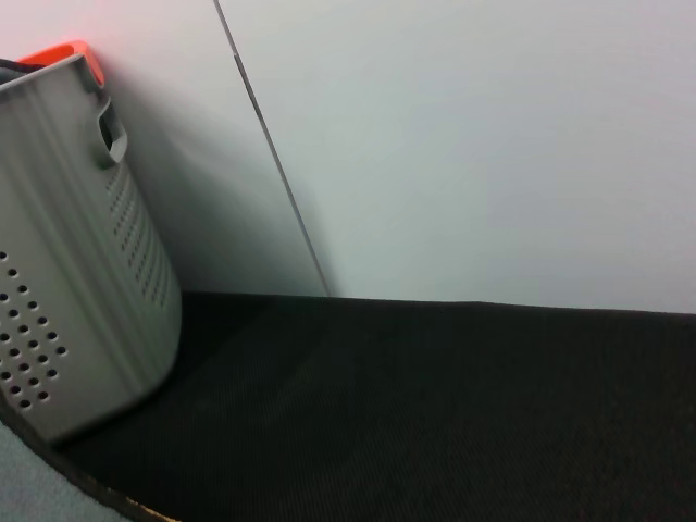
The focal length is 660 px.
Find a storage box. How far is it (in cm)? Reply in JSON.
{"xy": [76, 250], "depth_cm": 37.1}
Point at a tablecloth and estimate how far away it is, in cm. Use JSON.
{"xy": [435, 404], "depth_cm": 39.3}
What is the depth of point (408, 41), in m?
0.407
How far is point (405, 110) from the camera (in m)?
0.432
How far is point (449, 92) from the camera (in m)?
0.414
